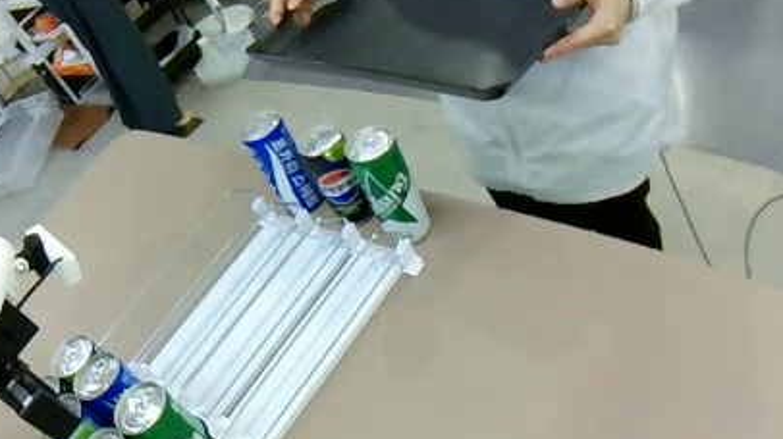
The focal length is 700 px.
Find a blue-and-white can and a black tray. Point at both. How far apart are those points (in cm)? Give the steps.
Blue-and-white can: pixel (269, 141), depth ≈ 77.2 cm
Black tray: pixel (446, 24), depth ≈ 64.8 cm
Difference across the image ≈ 20.4 cm
Depth difference = 77.2 - 64.8 = 12.4 cm
Distance = √(difference across the image² + depth difference²) = √(20.4² + 12.4²) = 23.9 cm
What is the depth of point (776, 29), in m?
1.899
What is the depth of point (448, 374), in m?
0.639
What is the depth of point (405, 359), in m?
0.671
